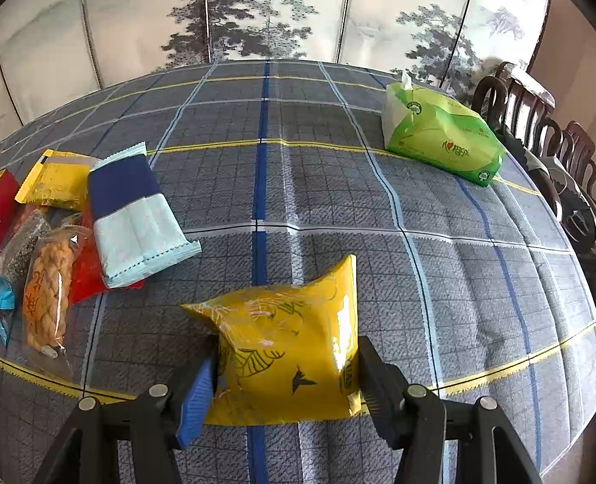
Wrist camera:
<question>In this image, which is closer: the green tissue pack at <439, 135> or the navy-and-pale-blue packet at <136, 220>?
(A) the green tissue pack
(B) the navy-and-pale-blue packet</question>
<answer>B</answer>
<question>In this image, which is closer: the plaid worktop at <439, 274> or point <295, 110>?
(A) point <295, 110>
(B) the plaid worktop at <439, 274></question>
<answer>B</answer>
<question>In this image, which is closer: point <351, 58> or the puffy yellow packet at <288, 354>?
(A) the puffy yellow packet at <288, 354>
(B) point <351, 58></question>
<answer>A</answer>
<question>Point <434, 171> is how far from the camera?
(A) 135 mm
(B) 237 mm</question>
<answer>B</answer>
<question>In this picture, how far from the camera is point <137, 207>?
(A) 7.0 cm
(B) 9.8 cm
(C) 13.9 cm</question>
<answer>C</answer>
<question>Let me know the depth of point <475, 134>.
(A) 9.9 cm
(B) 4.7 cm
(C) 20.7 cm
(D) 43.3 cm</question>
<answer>C</answer>
